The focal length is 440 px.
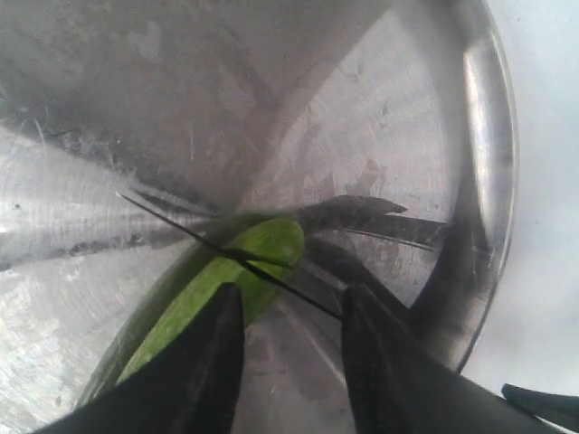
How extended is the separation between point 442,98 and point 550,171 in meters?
0.080

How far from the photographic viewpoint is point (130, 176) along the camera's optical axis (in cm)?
14.3

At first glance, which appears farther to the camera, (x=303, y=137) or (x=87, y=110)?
(x=303, y=137)

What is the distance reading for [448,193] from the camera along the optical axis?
0.197 metres

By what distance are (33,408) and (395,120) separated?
162 millimetres

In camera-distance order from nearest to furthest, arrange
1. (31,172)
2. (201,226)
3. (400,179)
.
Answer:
1. (31,172)
2. (201,226)
3. (400,179)

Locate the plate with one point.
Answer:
(489,145)

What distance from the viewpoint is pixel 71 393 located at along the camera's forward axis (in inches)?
5.60

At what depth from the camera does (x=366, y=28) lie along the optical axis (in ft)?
0.557

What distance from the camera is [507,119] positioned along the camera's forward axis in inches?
8.13

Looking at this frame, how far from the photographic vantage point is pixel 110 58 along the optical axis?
13.6 cm

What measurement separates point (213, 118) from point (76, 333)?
0.081 metres

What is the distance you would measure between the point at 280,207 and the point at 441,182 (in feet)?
0.248

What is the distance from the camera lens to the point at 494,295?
22.0 centimetres

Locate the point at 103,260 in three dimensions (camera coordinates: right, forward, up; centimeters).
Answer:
(-5.9, 14.2, -2.0)

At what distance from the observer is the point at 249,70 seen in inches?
6.05

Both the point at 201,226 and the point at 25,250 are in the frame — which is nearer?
the point at 25,250

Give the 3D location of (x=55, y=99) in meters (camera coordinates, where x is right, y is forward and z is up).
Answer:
(-0.068, 0.132, 0.028)

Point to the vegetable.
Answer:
[274, 240]
